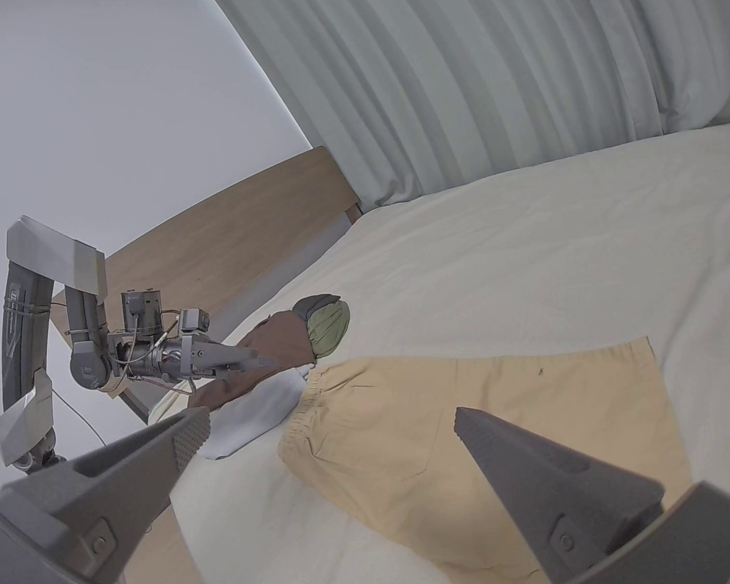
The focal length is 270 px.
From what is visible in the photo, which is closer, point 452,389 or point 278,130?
point 452,389

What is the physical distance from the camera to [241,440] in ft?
1.384

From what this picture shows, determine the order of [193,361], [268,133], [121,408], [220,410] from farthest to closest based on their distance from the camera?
[268,133]
[121,408]
[220,410]
[193,361]

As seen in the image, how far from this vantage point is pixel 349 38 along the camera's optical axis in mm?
922

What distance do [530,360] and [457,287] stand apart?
251 mm

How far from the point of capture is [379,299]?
65.5cm

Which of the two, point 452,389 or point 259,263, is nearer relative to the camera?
point 452,389

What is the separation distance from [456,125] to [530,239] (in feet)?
2.508

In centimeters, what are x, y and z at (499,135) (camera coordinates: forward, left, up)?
(96.6, -57.7, 63.4)

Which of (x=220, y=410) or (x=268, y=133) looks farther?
(x=268, y=133)

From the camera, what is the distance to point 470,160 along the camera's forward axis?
3.622 feet

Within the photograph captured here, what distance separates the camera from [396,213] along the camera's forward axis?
1214mm

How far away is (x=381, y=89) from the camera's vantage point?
3.459 feet

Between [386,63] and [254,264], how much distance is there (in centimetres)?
107.9

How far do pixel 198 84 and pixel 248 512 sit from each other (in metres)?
1.603

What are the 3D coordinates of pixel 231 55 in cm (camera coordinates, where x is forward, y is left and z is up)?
(104.6, 70.2, 131.5)

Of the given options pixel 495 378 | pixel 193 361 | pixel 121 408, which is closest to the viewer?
pixel 193 361

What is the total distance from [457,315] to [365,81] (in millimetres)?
1198

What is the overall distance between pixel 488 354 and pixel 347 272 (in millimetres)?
589

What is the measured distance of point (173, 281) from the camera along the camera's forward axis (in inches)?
32.18

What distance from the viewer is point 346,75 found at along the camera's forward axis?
1.071 m

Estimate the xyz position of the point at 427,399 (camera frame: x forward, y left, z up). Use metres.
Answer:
(0.344, -0.084, -0.141)

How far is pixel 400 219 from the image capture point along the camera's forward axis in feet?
3.651
